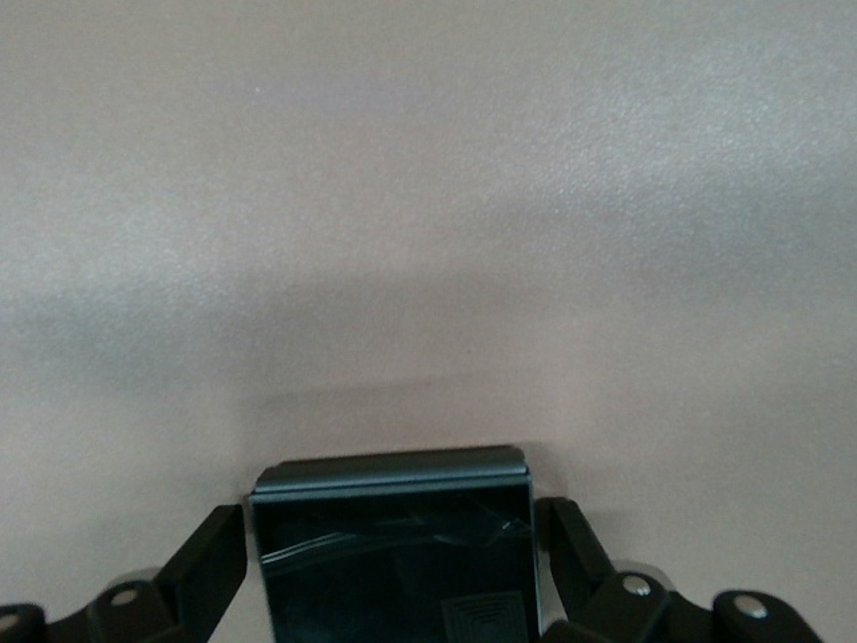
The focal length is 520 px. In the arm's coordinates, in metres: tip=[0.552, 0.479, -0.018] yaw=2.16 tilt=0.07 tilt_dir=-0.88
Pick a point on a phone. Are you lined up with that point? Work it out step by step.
Phone: pixel (395, 549)
Spot straight below the gripper: (397, 512)
Error right in the picture ≈ 0.004 m
Error up in the picture ≈ 0.006 m, after correcting for the viewing angle (in raw pixels, the point is below the landing spot)
Picture right, in the arm's axes = (cos(yaw), sin(yaw)) = (cos(2.16), sin(2.16)) = (-0.556, 0.831)
Picture up, in the arm's axes = (-sin(yaw), cos(yaw)) = (-0.831, -0.556)
Move = error right × picture right + error up × picture up = 0.004 × (-0.556, 0.831) + 0.006 × (-0.831, -0.556) = (-0.007, 0.000) m
New position = tip + move = (0.552, 0.479) + (-0.007, 0.000) = (0.545, 0.479) m
Length of the move = √((-0.007)² + 0.000²) = 0.007 m
Lined up (within 0.02 m)? 0.007 < 0.02, so yes
